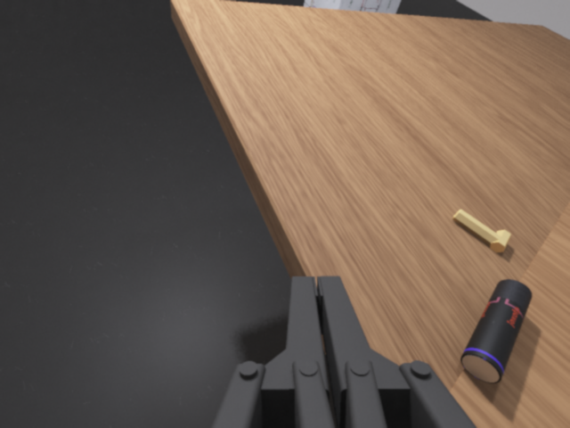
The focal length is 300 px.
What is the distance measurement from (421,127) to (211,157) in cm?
119.6

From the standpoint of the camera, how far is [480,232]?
0.223m

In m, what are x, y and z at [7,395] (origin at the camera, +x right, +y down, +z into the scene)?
(-0.681, 0.445, 0.735)

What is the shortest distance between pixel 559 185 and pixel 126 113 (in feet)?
5.393

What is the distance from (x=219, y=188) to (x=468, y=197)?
1.122 meters

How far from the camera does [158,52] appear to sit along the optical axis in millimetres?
1899

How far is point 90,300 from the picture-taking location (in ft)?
2.978

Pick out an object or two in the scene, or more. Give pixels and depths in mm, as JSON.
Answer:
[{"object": "hex key", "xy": [483, 232], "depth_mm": 222}, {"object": "battery", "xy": [497, 332], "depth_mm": 158}]

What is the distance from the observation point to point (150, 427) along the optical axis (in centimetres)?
74.9

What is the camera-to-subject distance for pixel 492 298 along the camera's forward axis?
7.14 inches

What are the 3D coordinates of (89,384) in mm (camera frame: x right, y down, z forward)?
(-509, 444, 779)

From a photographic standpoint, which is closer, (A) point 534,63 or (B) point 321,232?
(B) point 321,232

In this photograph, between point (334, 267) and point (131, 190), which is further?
point (131, 190)

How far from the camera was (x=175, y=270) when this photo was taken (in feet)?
3.339

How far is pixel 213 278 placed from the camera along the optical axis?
40.38 inches

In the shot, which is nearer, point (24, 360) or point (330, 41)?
point (330, 41)

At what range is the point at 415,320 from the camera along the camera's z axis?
17.4cm

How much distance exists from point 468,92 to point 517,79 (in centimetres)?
14.2
